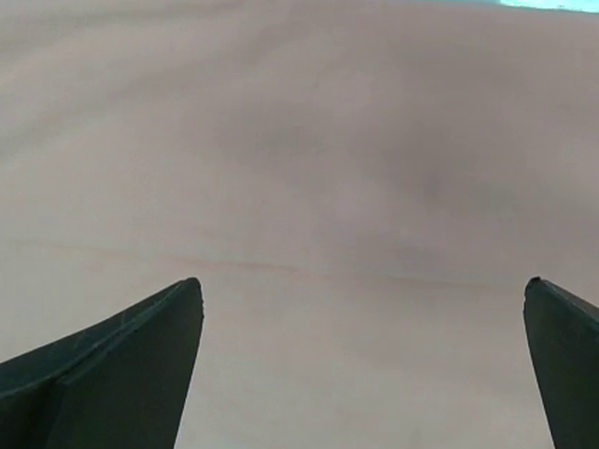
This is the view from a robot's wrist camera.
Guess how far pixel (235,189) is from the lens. 22.9 cm.
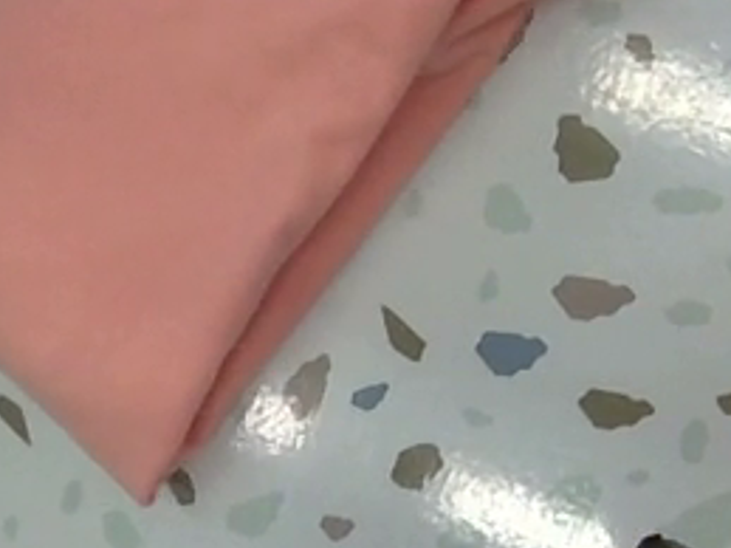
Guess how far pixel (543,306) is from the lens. 30.6 cm.
